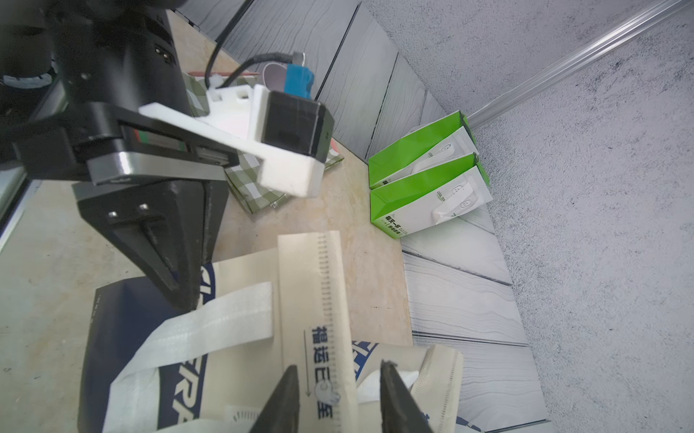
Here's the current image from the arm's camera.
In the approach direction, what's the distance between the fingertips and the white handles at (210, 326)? 1.1 in
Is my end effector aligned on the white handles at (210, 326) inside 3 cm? no
